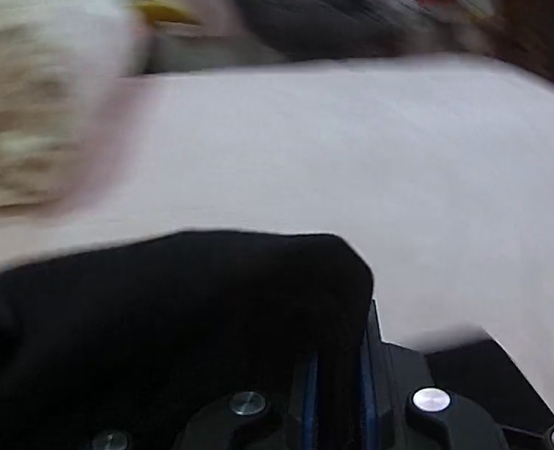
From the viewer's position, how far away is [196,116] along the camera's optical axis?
2.836 ft

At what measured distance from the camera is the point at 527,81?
1.014 meters

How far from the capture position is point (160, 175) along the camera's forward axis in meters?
0.660

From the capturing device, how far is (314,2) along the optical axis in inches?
58.86

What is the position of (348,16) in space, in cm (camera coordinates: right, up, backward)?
(24.8, 77.3, -152.7)

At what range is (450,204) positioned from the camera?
1.844ft

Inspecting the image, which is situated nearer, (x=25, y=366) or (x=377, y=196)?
(x=25, y=366)

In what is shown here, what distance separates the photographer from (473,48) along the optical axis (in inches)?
76.87

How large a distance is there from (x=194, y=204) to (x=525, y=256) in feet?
1.371

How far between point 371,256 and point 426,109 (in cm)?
50.4

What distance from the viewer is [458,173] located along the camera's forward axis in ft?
2.077

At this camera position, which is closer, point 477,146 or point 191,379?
point 191,379

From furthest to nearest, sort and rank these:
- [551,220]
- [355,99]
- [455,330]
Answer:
1. [355,99]
2. [551,220]
3. [455,330]

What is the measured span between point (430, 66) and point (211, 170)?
0.802 meters

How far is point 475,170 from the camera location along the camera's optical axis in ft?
2.100

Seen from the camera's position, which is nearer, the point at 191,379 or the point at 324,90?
the point at 191,379

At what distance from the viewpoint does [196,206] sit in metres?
0.586

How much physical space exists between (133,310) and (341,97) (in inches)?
34.93

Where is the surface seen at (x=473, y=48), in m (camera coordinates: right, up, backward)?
(0.957, 0.880, -1.952)

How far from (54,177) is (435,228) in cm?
51.0

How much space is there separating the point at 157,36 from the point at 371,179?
60.12 inches

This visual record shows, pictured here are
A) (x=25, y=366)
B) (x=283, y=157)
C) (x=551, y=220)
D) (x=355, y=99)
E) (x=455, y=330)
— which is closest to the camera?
(x=25, y=366)

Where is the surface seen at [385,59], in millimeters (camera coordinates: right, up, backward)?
(413, 650, -1646)
